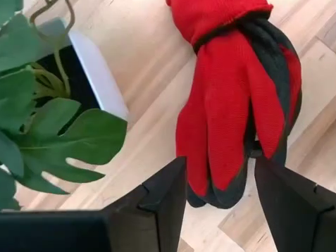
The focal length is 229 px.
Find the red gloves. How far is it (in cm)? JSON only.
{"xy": [236, 98], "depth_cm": 13.7}
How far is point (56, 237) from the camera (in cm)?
3.6
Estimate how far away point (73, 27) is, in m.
0.197
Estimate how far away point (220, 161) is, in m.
0.137
